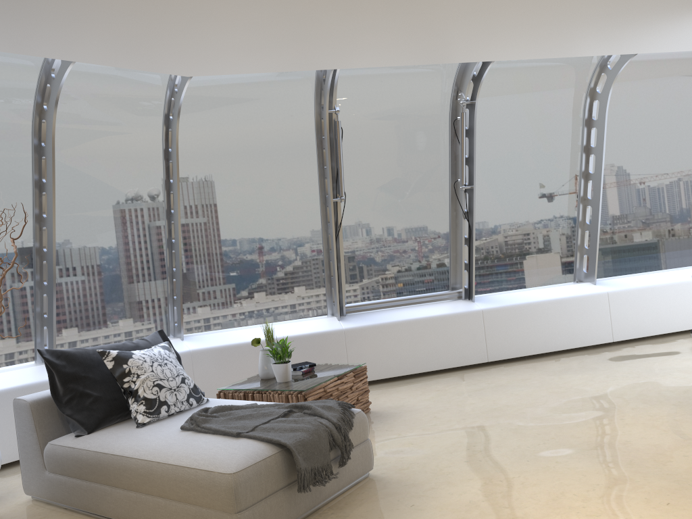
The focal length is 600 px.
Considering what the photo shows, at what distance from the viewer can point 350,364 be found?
5.25 metres

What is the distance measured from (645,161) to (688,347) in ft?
7.28

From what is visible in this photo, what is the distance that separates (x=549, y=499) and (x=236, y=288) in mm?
4058

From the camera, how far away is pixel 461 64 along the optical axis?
5.97 metres

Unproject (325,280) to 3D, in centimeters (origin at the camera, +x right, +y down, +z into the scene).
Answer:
(-23, 23, 655)

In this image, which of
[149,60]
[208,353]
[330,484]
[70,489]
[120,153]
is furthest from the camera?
[208,353]

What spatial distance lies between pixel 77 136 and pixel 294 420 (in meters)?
3.40

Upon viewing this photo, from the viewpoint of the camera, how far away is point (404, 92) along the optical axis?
20.1ft

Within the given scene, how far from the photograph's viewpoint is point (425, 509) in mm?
3148

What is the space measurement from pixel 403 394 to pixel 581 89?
3.87m

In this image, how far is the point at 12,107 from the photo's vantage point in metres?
4.80

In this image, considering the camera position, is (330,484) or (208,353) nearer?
(330,484)

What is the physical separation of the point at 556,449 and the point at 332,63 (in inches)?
128

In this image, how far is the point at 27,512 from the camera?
148 inches

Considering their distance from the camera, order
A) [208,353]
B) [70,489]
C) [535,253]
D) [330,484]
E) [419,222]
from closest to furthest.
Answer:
[330,484]
[70,489]
[208,353]
[419,222]
[535,253]

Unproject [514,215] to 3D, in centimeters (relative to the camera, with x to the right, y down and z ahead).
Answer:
(194, -50, 688)

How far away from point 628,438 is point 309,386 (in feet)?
7.21

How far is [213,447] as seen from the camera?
10.3 ft

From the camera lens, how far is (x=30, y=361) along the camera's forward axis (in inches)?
211

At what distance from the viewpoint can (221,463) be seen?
2.93 m

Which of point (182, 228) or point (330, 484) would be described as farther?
point (182, 228)

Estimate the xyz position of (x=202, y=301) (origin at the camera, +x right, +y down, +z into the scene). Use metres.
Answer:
(-1.51, 0.45, 6.32)
